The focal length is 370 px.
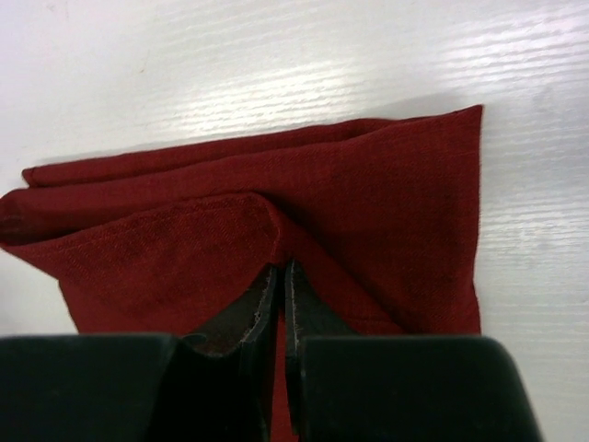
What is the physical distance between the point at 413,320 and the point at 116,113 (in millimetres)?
182

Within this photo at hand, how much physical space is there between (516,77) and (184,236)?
16.0 cm

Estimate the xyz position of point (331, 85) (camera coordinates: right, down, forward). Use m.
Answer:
(0.015, -0.060, 0.157)

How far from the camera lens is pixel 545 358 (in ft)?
0.545

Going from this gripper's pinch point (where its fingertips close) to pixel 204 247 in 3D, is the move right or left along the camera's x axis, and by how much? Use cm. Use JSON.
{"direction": "left", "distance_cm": 4.1}

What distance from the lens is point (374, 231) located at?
15.8cm

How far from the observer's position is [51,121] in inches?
7.99

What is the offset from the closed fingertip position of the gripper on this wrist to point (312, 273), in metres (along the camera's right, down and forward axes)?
(0.012, 0.003, 0.011)

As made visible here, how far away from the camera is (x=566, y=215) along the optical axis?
0.147 meters

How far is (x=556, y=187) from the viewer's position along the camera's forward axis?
0.475 ft

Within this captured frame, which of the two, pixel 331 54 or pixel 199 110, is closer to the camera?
pixel 331 54

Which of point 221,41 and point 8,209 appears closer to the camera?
point 221,41

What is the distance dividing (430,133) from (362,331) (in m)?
0.091

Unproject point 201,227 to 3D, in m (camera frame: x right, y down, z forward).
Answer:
(-0.047, 0.002, 0.178)

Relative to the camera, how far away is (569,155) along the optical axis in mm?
141

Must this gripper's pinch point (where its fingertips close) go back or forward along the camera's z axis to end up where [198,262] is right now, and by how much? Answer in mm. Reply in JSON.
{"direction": "forward", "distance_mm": 39}

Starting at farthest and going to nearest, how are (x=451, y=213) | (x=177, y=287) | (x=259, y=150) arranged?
(x=177, y=287) → (x=259, y=150) → (x=451, y=213)

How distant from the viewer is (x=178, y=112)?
0.592 feet

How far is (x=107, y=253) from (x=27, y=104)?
0.099 meters

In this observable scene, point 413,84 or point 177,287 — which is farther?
point 177,287

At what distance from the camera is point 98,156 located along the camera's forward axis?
0.660 feet

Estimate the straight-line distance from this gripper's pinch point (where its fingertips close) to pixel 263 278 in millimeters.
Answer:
28

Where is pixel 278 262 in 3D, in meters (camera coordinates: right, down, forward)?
(-0.007, 0.016, 0.151)

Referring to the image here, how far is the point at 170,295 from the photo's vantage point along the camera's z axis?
0.660 ft

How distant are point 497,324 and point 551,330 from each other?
0.022m

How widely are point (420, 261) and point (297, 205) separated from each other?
0.058 m

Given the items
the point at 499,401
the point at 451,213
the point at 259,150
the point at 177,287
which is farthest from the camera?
the point at 177,287
